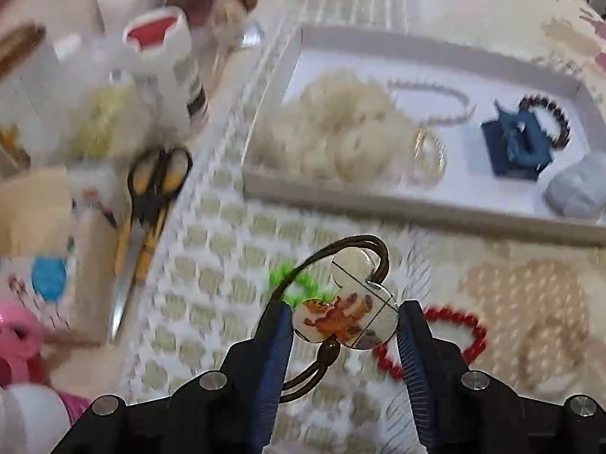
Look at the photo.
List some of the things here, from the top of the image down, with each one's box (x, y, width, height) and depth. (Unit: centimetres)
white pearl bracelet: [386, 79, 90, 47]; 33.9 cm
dark bead bracelet: [519, 95, 52, 55]; 34.8 cm
blue hair claw clip: [482, 101, 70, 79]; 30.2 cm
black scissors: [109, 146, 84, 196]; 27.0 cm
red bead bracelet: [373, 306, 114, 74]; 22.9 cm

